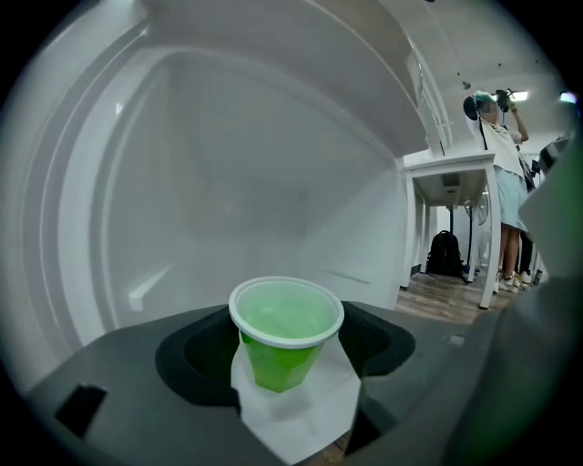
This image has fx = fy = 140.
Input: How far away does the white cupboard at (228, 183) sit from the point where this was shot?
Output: around 19.0 centimeters
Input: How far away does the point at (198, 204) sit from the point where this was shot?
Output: around 17.2 centimeters
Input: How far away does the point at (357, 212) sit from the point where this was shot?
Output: around 17.7 centimeters
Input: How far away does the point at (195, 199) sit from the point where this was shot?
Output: around 17.0 centimeters
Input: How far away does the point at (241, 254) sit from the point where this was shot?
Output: around 20.7 centimeters
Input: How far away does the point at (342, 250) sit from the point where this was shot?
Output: around 19.2 centimeters
